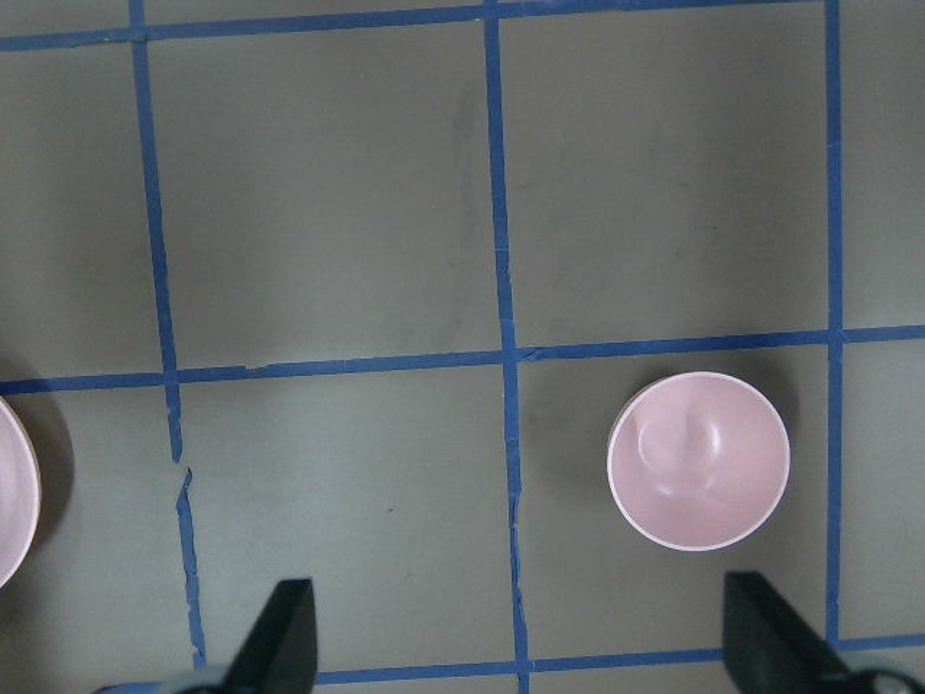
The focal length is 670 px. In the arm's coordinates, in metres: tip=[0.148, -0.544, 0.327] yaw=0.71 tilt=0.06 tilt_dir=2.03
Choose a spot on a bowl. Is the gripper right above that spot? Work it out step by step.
Bowl: at (698, 451)
Spot straight below the gripper: (479, 409)
Offset right in the picture ≈ 0.157 m
Offset up in the picture ≈ -0.035 m
Picture right, in the arm's axes = (cos(yaw), sin(yaw)) = (cos(0.71), sin(0.71)) = (0.758, 0.652)
Picture up, in the arm's axes = (-sin(yaw), cos(yaw)) = (-0.652, 0.758)
Move = offset right * picture right + offset up * picture up = 0.157 * (0.758, 0.652) + (-0.035) * (-0.652, 0.758) = (0.142, 0.076) m
Goal = tip + move = (0.148, -0.544) + (0.142, 0.076) = (0.290, -0.468) m
Distance to move = sqrt(0.142^2 + 0.076^2) = 0.161 m
Lined up (within 0.02 m)? 0.161 >= 0.02, so no
